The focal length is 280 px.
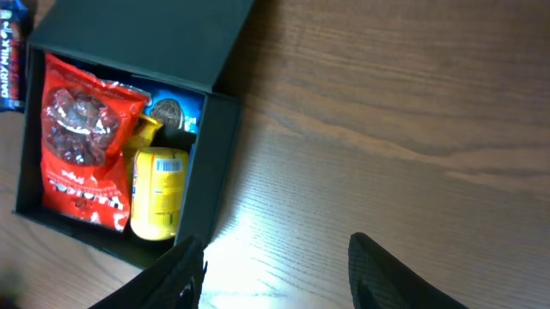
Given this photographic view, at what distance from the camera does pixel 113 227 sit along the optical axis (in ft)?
0.971

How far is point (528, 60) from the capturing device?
0.240m

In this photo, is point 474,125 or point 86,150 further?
point 86,150

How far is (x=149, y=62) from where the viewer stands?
242 millimetres

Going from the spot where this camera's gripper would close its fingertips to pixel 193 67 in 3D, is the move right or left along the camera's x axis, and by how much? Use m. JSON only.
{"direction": "left", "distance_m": 0.066}

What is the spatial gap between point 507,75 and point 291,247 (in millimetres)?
264

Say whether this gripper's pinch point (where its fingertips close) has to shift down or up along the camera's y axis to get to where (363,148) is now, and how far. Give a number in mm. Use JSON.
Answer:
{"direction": "up", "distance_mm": 39}

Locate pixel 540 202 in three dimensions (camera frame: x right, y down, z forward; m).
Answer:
(0.242, 0.044, 0.250)

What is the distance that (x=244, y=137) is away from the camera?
311 millimetres

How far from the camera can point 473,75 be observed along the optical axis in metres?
0.251

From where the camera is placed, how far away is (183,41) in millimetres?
245

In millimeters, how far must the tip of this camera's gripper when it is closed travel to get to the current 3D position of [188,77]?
183

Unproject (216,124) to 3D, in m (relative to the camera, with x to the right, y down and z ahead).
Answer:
(-0.052, -0.027, 0.263)

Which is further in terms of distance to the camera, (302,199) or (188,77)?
(302,199)

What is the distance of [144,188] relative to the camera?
28.0 cm

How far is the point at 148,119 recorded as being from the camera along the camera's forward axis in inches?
11.99

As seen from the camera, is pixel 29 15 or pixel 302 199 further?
pixel 29 15

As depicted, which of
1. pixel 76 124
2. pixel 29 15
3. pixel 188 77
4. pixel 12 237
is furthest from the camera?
pixel 12 237

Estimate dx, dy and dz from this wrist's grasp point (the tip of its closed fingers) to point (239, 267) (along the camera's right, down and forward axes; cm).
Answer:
(-3.9, 10.1, 23.6)

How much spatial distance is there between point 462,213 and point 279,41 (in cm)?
24.8

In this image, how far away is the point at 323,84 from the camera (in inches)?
11.18

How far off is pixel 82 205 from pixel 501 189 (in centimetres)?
42.3

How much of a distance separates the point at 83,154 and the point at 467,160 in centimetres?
37.4

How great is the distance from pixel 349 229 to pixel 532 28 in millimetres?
241

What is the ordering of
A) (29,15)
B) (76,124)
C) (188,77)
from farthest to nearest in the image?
(29,15) > (76,124) > (188,77)

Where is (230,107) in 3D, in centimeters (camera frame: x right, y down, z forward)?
(-4.2, -4.6, 28.2)

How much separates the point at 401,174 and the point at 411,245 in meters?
0.074
